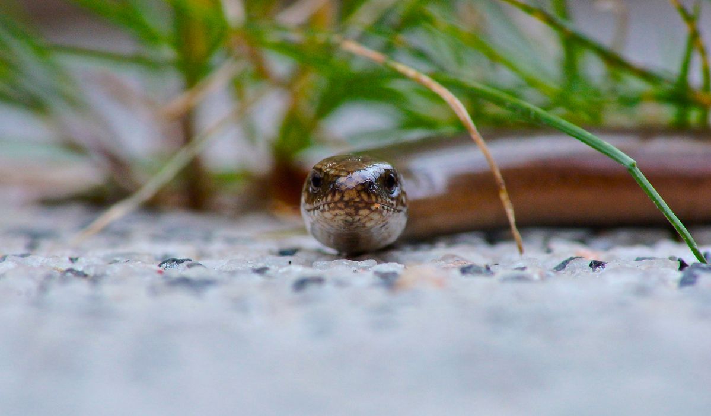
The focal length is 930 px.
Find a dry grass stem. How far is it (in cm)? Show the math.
Position in the image: (457, 110)
Edges: (350, 40), (521, 253)
Span in pixels = sqrt((521 - 350)^2 + (253 - 40)^2) = 273 px
Real span: about 2.7 cm
Distance = focal length * real span / span in pixels = 930 * 2.7 / 273 = 9.2 cm
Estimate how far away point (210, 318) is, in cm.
6.6
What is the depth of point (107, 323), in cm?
6.5
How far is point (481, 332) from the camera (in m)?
0.064
